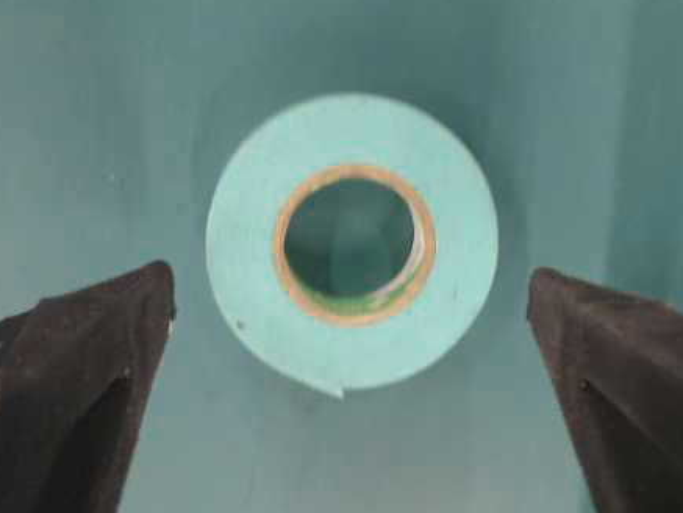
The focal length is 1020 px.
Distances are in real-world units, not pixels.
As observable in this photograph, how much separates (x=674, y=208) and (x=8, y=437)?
0.143m

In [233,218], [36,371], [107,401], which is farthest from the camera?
[233,218]

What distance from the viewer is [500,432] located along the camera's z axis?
0.675 feet

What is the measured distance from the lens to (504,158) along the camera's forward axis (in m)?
0.194

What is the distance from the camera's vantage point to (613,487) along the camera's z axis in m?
0.129

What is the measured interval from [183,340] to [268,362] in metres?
0.019

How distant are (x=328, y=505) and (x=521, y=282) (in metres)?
0.059

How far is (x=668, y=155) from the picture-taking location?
19.7 cm

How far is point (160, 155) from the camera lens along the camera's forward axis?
0.619 ft

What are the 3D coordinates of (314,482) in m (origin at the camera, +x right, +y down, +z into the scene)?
(-0.005, 0.045, 0.204)

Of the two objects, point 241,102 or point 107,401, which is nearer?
point 107,401

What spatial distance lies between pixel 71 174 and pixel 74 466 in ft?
0.253

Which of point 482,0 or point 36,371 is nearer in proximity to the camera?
point 36,371

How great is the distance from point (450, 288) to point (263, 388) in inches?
1.67

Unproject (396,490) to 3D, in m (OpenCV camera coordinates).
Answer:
(0.011, 0.047, 0.206)

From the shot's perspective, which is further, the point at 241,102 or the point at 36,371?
the point at 241,102

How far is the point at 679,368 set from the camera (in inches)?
4.24

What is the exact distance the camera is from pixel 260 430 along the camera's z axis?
0.201m

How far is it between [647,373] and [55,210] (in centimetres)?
11.7

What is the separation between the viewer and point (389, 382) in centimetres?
20.1

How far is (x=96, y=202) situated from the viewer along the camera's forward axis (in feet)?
0.622

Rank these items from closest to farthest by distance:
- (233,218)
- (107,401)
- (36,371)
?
(36,371) → (107,401) → (233,218)

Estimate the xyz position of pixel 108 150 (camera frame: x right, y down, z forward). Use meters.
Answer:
(-0.043, -0.020, 0.188)
